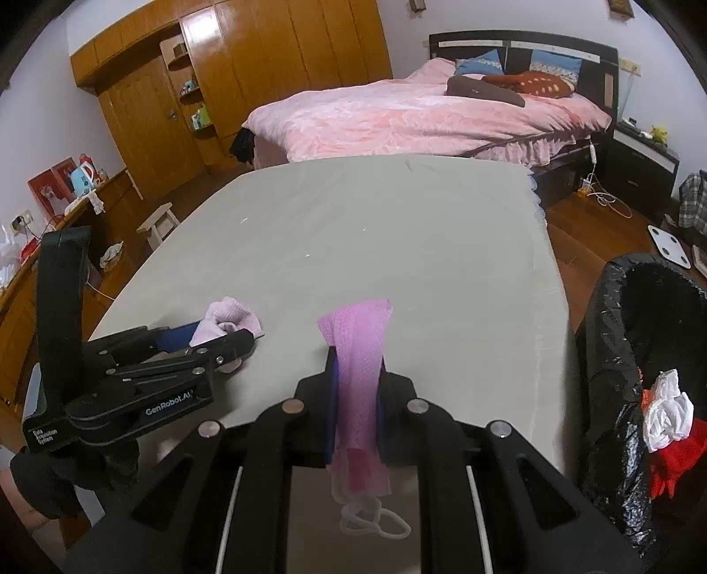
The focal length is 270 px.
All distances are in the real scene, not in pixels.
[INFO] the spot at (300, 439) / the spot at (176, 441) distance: 15.6 centimetres.
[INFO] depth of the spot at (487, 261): 21.3 centimetres.
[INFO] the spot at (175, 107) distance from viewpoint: 216.7 centimetres.
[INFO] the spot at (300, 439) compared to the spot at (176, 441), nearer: The spot at (300, 439).
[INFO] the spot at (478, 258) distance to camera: 21.7 centimetres.
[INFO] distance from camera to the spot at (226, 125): 231.0 centimetres.
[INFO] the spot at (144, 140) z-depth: 220.0 centimetres.
